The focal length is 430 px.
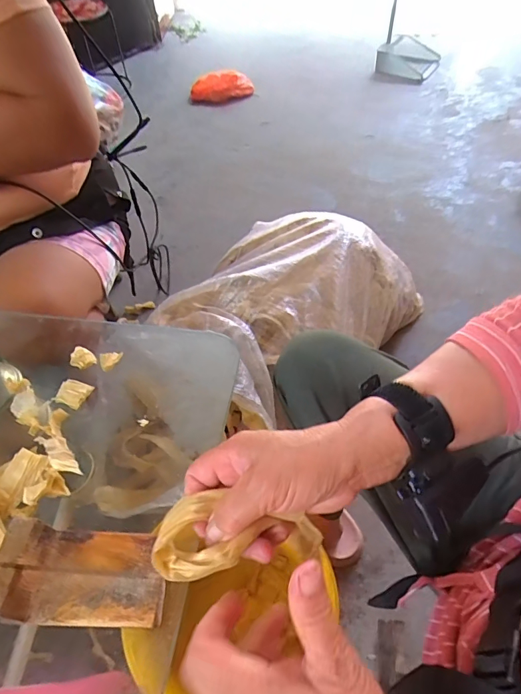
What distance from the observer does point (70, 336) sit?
494 mm

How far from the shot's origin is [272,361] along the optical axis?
82.2 cm

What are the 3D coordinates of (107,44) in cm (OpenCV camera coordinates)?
(-60.1, -118.8, 169.0)

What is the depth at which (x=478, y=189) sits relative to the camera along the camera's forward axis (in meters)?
1.393

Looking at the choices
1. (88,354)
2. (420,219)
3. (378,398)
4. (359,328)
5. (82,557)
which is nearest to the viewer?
(378,398)

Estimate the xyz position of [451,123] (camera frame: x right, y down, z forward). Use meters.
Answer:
(0.753, -0.882, 1.697)

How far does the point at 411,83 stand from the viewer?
6.153 feet

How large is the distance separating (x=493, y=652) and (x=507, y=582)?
0.050 m

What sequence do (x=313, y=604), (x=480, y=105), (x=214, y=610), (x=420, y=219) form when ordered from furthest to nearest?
(x=480, y=105) > (x=420, y=219) > (x=214, y=610) > (x=313, y=604)

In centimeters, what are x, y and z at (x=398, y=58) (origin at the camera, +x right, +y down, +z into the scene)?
(61.0, -127.7, 190.3)

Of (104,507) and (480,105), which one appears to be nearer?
(104,507)

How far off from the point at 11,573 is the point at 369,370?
1.141ft

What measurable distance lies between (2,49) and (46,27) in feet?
0.198

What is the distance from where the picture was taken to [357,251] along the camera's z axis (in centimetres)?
91.2

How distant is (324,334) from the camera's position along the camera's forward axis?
0.453 metres

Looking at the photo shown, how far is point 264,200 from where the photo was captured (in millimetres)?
1409

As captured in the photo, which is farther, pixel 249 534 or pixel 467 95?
pixel 467 95

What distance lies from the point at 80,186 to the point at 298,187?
0.829 metres

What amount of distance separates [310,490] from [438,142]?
5.548 feet

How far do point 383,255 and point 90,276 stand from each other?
617mm

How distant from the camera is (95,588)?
0.315 metres

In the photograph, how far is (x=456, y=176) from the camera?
1455 millimetres

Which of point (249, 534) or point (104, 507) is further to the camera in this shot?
point (104, 507)
